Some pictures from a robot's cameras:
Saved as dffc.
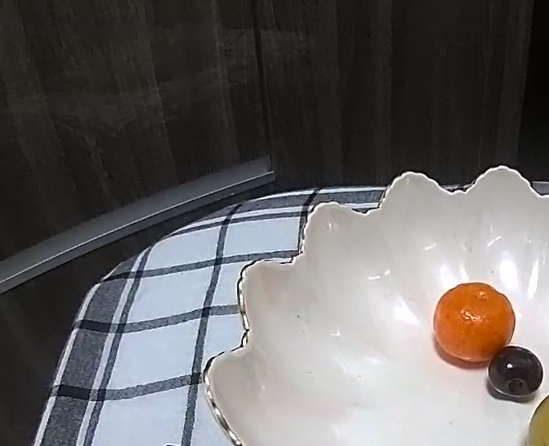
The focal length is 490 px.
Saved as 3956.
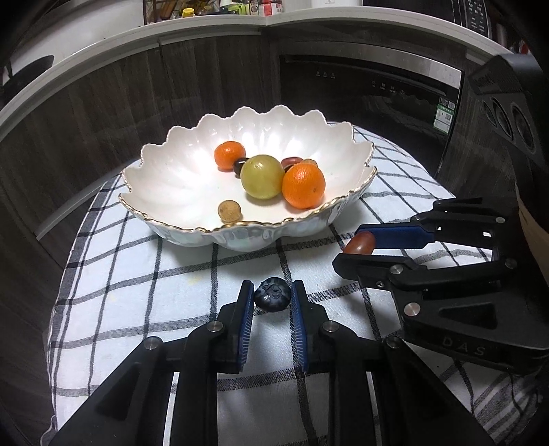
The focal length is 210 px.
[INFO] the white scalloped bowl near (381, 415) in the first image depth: 225 mm.
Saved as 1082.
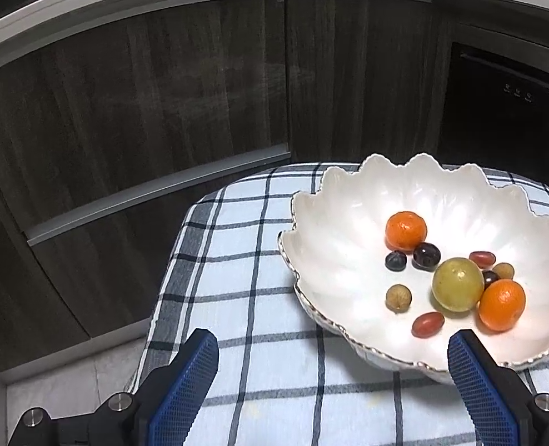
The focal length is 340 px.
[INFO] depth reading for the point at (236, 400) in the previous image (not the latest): 104 mm.
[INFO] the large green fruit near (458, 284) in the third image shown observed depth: 245 mm.
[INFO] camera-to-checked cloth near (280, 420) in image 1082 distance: 218 mm.
